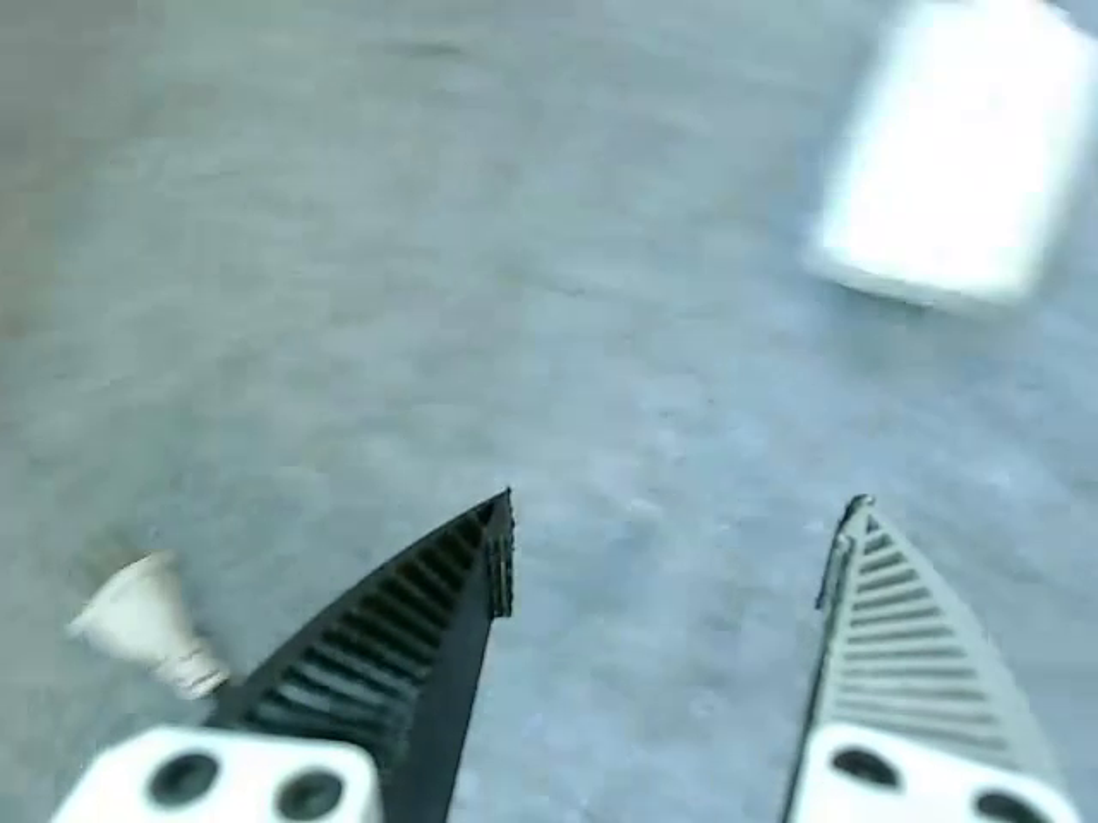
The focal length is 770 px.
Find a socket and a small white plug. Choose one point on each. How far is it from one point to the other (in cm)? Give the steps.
Socket: pixel (954, 148), depth ≈ 13.3 cm
Small white plug: pixel (144, 616), depth ≈ 21.0 cm
Gap in the image plane ≈ 20.5 cm
Depth gap = 21.0 - 13.3 = 7.7 cm
Straight-line distance = √(gap in the image plane² + depth gap²) = √(20.5² + 7.7²) = 21.9 cm
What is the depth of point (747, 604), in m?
0.171
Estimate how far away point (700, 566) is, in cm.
17.2
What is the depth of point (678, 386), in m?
0.169
